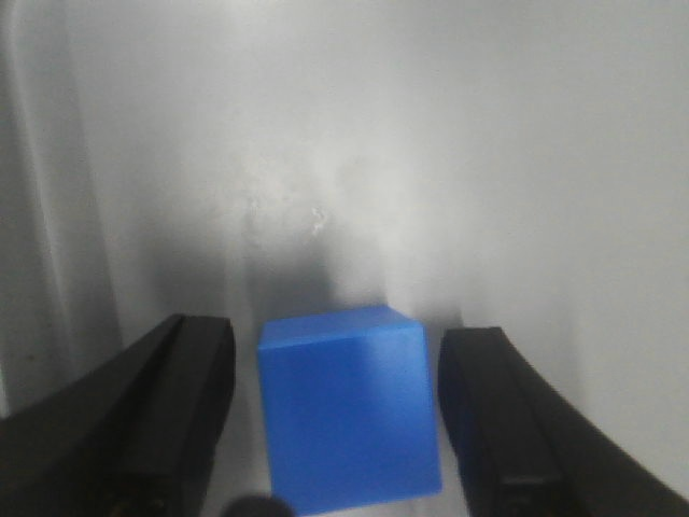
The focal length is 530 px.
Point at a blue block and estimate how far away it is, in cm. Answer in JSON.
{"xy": [348, 392], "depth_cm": 10.8}
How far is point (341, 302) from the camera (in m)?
0.139
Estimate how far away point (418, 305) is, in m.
0.140
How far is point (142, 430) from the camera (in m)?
0.082
